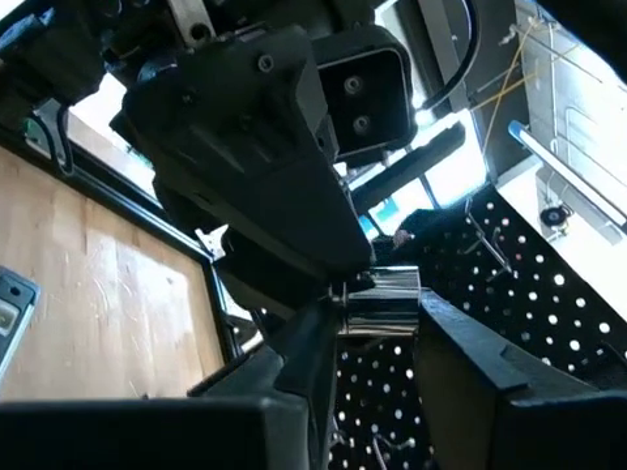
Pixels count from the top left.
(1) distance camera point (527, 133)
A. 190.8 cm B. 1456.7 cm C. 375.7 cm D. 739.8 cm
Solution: C. 375.7 cm
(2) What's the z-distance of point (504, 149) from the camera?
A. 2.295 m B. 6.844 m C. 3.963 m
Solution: C. 3.963 m
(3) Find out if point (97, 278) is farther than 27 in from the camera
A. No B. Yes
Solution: A. No
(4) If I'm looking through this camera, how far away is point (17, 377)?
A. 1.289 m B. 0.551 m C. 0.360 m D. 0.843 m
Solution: C. 0.360 m
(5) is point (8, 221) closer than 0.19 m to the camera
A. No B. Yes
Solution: A. No
